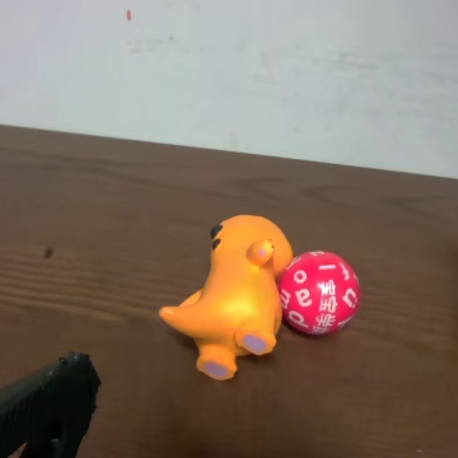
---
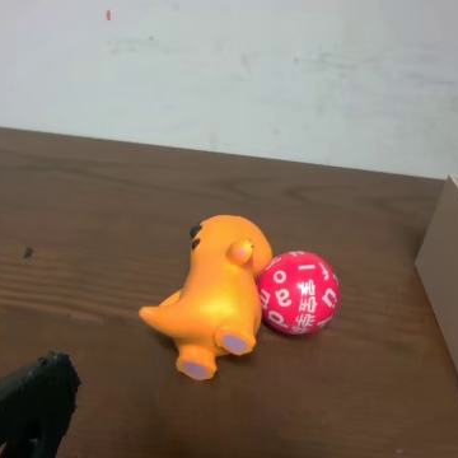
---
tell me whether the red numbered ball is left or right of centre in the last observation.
right
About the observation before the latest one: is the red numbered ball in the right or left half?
right
